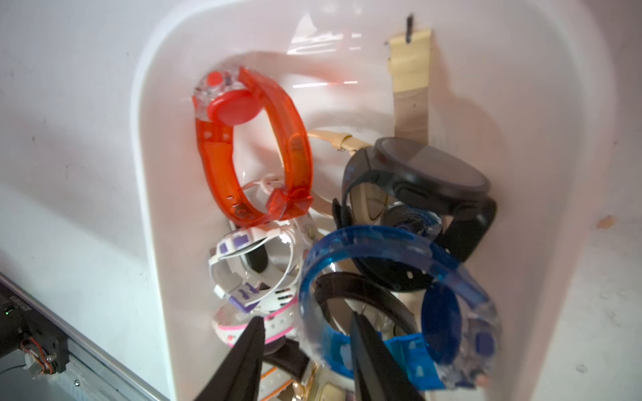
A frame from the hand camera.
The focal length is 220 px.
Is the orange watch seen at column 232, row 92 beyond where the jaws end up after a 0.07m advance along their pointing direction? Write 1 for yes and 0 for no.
0
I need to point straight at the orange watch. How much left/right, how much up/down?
left 0.038m, then up 0.083m
